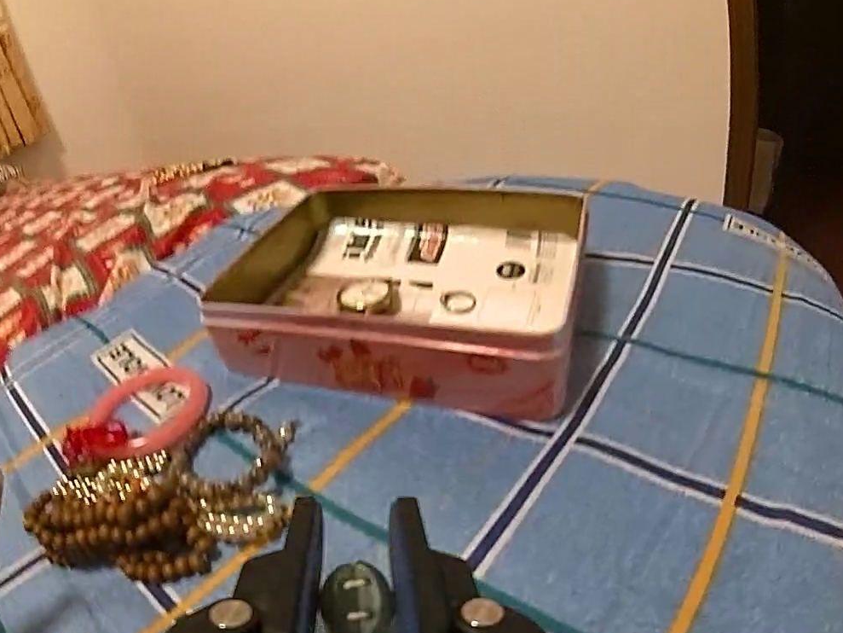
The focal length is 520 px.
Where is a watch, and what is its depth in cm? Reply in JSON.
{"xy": [365, 298], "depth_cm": 30.6}
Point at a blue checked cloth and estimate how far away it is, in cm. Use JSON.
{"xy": [559, 544], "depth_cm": 17.4}
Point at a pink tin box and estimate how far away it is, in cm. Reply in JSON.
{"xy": [422, 294], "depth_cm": 31.5}
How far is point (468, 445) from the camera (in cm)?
22.3
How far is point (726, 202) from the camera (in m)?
0.997
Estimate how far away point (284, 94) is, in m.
1.546
